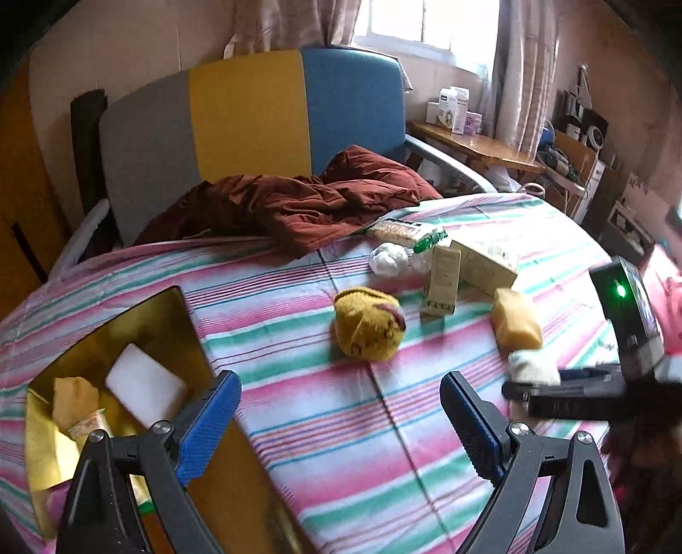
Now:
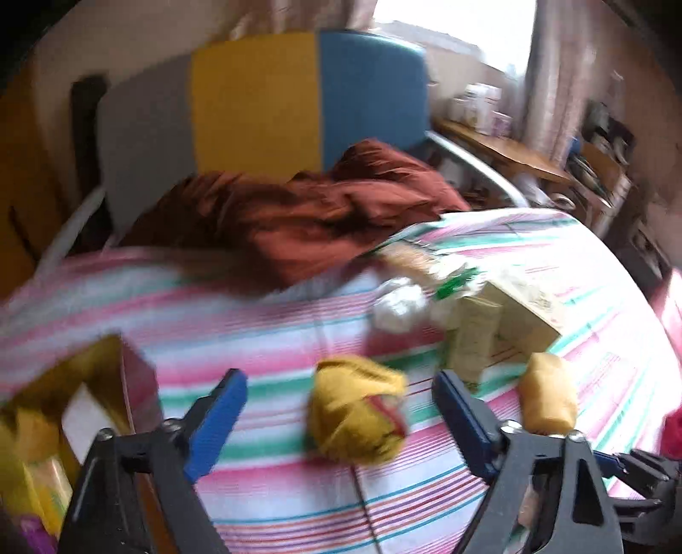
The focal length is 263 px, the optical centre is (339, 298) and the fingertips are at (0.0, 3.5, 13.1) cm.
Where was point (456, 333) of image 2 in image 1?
[431, 271]
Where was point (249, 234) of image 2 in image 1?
[276, 215]
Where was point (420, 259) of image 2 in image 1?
[402, 229]
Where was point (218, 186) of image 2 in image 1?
[244, 184]
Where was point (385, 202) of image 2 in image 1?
[373, 192]
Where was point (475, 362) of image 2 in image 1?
[448, 290]
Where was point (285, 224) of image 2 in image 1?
[299, 210]
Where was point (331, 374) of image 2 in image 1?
[346, 298]
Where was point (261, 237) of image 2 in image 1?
[284, 217]
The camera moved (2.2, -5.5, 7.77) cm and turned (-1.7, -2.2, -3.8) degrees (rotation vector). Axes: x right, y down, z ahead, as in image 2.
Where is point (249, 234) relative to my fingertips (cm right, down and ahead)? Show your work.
Same point in image 1: (276, 215)
Lens distortion: small
With the camera's turn undone = (276, 215) rotated by (1.7, 2.2, 3.8) degrees = (292, 203)
Parallax in x = 292 - 249 = 43 px
Pixels from centre = 292 - 339 = -47 px
Depth = (focal length * move right - pixels from centre * move ahead) / parallax = (263 * 2.2 - (-47) * 7.77) / 43 = (578.6 - (-365.19)) / 43 = 943.79 / 43 = 21.9 cm
Right of the camera: about -8.0 cm
Down from the camera: about -5.7 cm
From the fingertips = (right, down, depth) - fingertips = (-8.0, -5.7, 21.9) - (0.0, 3.5, 13.1) = (-8.0, -9.2, 8.8) cm
Between the fingers? no
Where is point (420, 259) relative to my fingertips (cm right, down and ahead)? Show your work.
Same point in image 1: (402, 229)
Lens distortion: too large to triangulate
Depth by eye: about 24.0 cm
Right of the camera: about 7.7 cm
Down from the camera: about -3.7 cm
From the fingertips = (right, down, depth) - fingertips = (7.7, -3.7, 24.0) - (0.0, 3.5, 13.1) = (7.7, -7.2, 10.9) cm
Between the fingers? no
